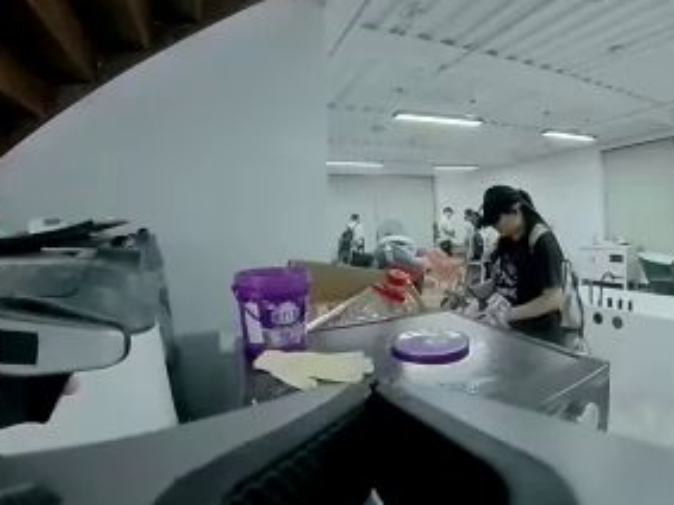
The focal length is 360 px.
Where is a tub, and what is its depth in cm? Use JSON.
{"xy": [270, 310], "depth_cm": 68.6}
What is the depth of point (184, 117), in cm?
160.6
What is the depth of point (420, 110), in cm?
445.5
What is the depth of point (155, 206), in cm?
156.1
